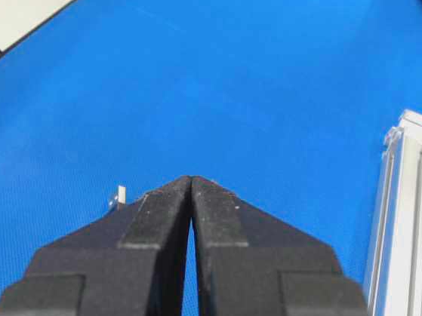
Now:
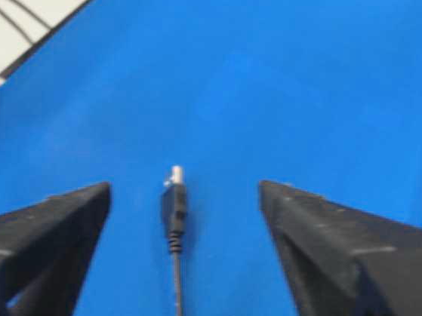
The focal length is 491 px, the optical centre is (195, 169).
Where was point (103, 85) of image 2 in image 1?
[55, 101]
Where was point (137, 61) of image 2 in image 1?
[92, 79]
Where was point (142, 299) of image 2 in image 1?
hidden
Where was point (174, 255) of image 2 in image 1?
hidden
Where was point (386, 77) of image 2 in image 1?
[336, 96]
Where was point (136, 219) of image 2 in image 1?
hidden
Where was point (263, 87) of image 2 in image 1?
[217, 104]
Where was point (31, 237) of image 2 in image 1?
on the gripper
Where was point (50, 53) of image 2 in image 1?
[3, 70]
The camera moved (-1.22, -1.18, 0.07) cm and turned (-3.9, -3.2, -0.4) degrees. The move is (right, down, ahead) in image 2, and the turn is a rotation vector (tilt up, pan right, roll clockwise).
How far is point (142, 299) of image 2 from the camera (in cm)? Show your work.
Match in image 1: hidden, so can't triangulate
Depth: about 23.6 cm
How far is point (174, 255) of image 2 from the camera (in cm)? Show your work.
Match in image 1: hidden, so can't triangulate
Depth: about 24.6 cm
